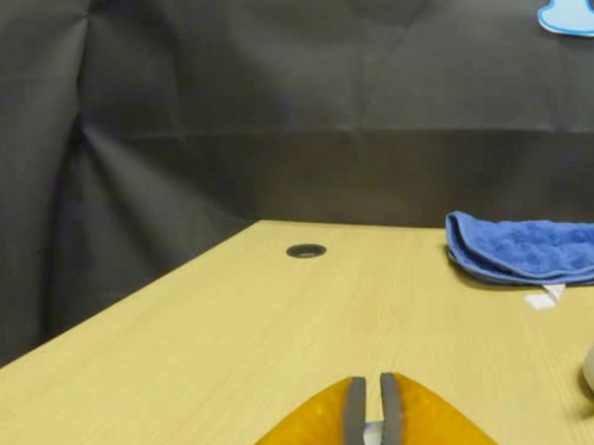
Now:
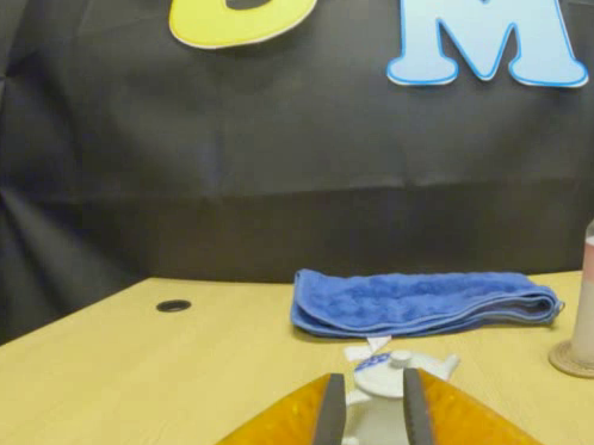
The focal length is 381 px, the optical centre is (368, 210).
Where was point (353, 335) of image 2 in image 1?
[530, 282]
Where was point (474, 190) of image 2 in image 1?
out of view
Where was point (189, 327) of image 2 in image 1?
[337, 274]
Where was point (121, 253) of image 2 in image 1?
[230, 195]
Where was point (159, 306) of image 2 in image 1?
[288, 250]
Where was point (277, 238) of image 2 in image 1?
[419, 180]
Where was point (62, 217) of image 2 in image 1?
[161, 156]
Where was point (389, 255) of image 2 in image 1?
[532, 204]
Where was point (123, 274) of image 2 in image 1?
[229, 218]
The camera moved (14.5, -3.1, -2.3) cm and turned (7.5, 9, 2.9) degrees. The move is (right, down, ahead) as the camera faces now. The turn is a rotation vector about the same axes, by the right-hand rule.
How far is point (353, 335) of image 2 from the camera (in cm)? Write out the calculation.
Match in image 1: (530, 282)
Lens distortion: too large to triangulate
Depth ≈ 43.6 cm
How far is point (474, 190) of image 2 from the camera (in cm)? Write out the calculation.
Match in image 1: out of view, so can't triangulate
Depth ≈ 63.9 cm
